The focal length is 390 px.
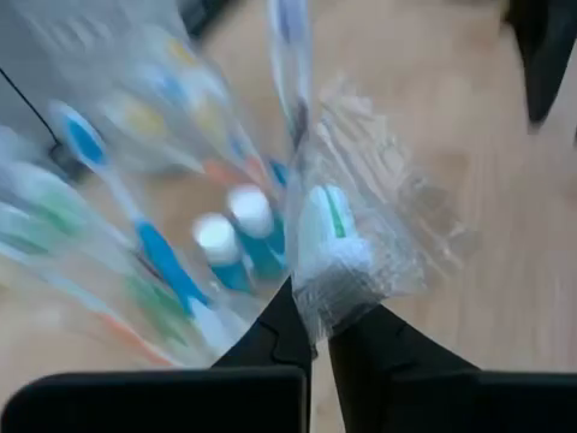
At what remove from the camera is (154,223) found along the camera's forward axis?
0.35 metres

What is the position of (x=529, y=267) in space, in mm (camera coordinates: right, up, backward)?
(183, -39, -296)

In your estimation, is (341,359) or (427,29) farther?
(427,29)

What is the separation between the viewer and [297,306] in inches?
3.30

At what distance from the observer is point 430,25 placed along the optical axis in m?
0.47

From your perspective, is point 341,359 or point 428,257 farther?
point 428,257

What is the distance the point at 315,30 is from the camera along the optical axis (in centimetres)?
48.8

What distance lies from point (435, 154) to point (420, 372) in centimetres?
33.8

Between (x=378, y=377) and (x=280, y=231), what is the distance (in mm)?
204

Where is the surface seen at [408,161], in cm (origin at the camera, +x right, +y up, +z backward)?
(11.0, 5.0, -36.1)

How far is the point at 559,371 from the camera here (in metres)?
0.26

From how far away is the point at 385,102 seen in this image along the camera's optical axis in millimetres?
407

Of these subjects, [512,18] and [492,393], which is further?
[512,18]

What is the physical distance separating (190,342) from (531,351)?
228 millimetres

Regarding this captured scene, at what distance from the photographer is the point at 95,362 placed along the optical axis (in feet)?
0.95

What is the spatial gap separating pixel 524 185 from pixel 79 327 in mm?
387

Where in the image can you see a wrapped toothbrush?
[341,247]

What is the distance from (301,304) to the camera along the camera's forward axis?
0.277 feet
